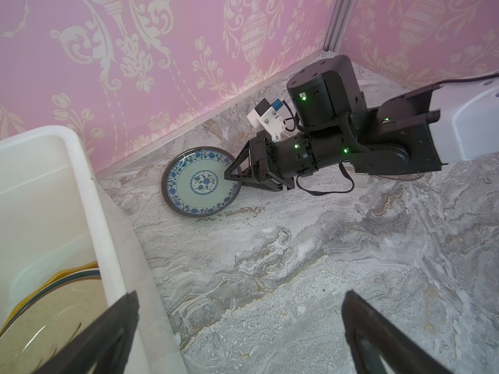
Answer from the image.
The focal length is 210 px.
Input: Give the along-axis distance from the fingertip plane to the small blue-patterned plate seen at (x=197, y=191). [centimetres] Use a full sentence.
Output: The forward distance from the fingertips along the gripper's axis to the small blue-patterned plate seen at (x=197, y=191) is 28.7 centimetres.
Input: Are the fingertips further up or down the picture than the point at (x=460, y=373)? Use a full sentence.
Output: In the picture, the fingertips appear further up.
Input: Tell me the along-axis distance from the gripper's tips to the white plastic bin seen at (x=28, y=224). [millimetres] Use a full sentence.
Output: Projected onto the approach axis, the distance from the fingertips to the white plastic bin seen at (x=28, y=224) comes to 174 millimetres.
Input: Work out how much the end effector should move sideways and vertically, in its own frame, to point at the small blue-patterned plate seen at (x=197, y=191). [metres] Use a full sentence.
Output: The in-plane displacement from the gripper axis to the small blue-patterned plate seen at (x=197, y=191) amounts to 0.080 metres to the left and 0.104 metres down.
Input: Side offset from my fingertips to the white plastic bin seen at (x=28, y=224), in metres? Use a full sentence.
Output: Lining my fingers up with the white plastic bin seen at (x=28, y=224) takes a sideways move of 0.294 metres to the left.
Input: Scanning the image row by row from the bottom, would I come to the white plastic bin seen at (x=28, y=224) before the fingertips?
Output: No.
